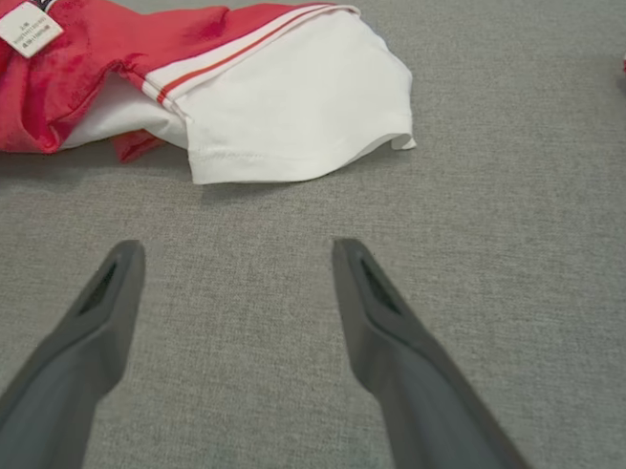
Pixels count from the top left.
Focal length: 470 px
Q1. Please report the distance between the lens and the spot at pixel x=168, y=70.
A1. 0.227m

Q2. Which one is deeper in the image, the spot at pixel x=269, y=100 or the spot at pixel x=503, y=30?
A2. The spot at pixel x=503, y=30

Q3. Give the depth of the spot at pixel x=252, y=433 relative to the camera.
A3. 0.177m

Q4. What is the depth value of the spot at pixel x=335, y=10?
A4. 0.297m

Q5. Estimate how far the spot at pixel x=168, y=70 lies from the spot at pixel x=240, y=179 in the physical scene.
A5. 0.068m

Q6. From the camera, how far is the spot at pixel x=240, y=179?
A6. 0.225m

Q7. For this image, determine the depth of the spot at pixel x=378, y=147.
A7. 0.255m

